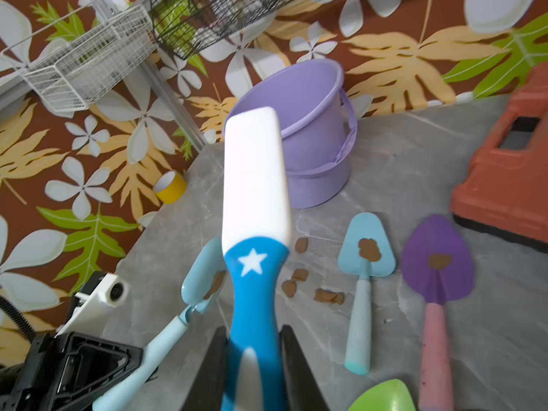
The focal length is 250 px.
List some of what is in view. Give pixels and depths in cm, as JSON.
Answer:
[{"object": "brush", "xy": [255, 172], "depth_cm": 12.8}, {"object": "purple trowel", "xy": [437, 286], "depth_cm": 31.3}]

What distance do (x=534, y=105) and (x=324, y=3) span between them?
1.154 feet

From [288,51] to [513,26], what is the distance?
14.45 inches

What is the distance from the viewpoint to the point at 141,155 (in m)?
0.711

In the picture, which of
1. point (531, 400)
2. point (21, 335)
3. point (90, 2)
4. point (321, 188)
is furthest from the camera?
point (90, 2)

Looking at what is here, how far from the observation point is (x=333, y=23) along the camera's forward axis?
0.482 m

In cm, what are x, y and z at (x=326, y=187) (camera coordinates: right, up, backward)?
(8.8, 2.9, -43.4)

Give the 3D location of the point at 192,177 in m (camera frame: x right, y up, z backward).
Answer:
(-0.257, 0.081, -0.746)

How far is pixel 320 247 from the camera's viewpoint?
41.3 cm

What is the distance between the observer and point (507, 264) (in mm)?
305

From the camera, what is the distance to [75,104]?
18.12 inches

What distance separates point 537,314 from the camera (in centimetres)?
27.0

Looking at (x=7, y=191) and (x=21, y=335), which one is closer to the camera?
(x=7, y=191)

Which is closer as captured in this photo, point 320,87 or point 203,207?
point 320,87

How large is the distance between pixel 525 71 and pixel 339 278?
0.451 metres

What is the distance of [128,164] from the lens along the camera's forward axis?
67.7 centimetres

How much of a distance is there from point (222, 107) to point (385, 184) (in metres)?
0.523

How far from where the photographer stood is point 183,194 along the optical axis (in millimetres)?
709
